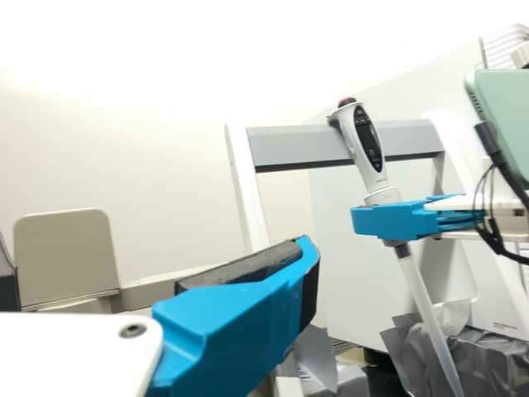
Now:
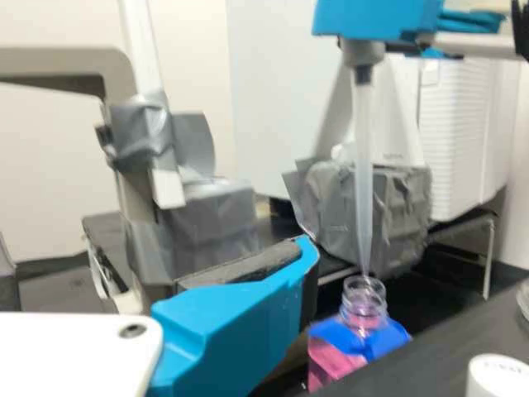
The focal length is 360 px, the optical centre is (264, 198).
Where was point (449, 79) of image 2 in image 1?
out of view
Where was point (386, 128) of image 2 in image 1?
[492, 295]
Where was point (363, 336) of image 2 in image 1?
out of view
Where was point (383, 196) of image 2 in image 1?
[505, 377]
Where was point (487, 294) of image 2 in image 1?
out of view
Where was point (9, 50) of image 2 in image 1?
[167, 278]
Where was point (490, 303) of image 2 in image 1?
out of view
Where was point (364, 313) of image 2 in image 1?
out of view
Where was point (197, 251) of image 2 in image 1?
out of view
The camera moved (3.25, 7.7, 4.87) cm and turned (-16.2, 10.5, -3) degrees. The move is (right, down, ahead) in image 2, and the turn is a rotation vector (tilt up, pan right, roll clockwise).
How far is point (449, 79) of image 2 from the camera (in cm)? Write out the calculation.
In image 1: out of view, so can't triangulate
Depth by eye: about 41.7 cm
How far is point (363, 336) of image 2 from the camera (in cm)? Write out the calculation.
In image 1: out of view, so can't triangulate
Depth by eye: about 29.4 cm
